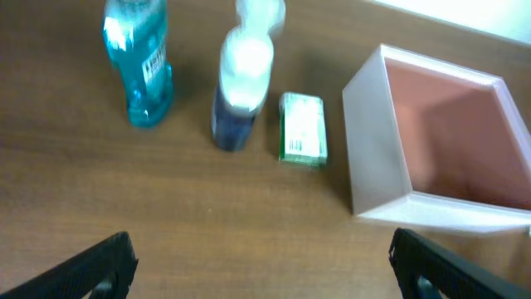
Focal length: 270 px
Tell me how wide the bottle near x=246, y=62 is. Around 4.2 cm
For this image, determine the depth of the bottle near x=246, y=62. Around 21.2 cm
